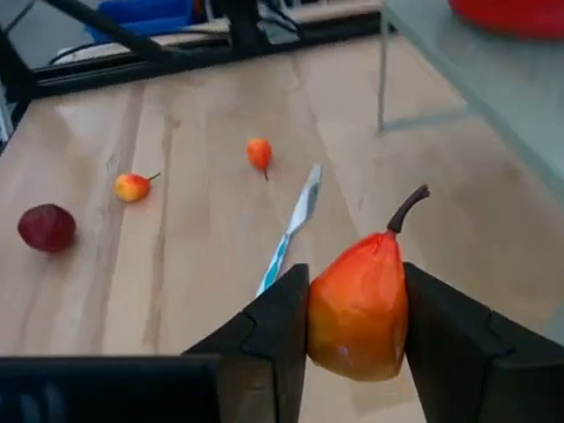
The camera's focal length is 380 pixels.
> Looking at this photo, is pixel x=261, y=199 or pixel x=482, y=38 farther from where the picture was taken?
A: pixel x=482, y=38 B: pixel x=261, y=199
B
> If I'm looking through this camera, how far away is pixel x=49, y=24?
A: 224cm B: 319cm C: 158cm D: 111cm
B
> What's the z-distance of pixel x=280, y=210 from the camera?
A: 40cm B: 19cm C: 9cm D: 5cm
A
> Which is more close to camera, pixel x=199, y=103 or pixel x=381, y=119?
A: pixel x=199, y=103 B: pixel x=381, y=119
B
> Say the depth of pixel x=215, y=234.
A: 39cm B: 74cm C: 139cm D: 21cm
A
